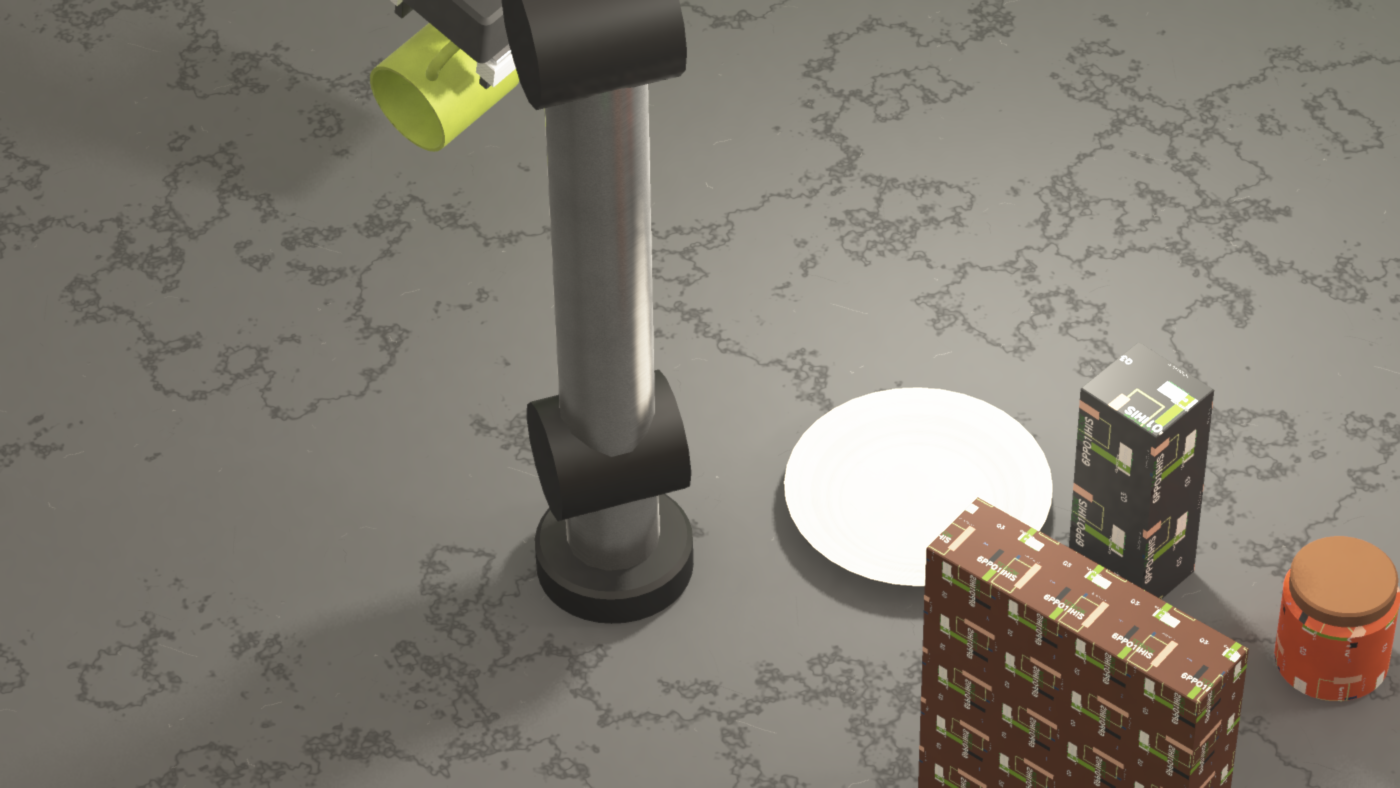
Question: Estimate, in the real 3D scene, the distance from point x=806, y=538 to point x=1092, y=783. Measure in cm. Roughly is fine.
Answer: 38 cm.

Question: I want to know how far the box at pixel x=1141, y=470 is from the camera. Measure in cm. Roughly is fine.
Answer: 265 cm.

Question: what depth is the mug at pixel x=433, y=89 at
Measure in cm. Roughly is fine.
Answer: 294 cm.

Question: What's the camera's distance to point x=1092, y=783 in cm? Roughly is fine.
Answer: 248 cm.

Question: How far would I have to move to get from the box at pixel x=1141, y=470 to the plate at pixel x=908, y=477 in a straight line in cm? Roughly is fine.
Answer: 25 cm.

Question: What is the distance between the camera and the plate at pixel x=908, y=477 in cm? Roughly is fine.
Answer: 285 cm.

